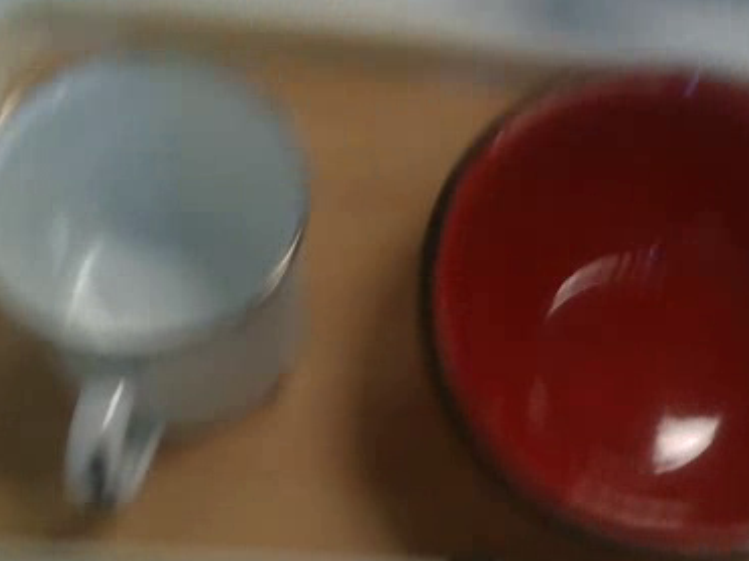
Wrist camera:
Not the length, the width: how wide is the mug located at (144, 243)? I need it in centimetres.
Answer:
7.9 cm
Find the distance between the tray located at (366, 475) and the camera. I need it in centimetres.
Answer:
38.6 cm
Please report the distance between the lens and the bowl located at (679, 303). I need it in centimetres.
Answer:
41.4 cm
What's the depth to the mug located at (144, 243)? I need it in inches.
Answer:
13.9 in
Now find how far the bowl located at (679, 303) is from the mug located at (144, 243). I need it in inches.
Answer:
6.8 in
